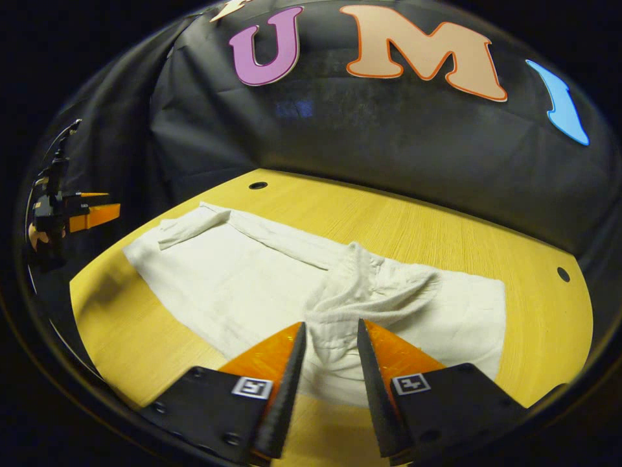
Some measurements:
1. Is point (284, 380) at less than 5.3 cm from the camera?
no
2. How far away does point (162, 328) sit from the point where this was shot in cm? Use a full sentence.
Point (162, 328) sits 21.4 cm from the camera.
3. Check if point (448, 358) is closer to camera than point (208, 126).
yes
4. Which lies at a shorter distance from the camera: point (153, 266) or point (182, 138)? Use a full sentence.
Depth-wise, of point (153, 266) and point (182, 138), the nearer is point (153, 266).
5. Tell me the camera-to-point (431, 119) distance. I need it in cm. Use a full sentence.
Point (431, 119) lies at roughly 34.3 cm from the camera.
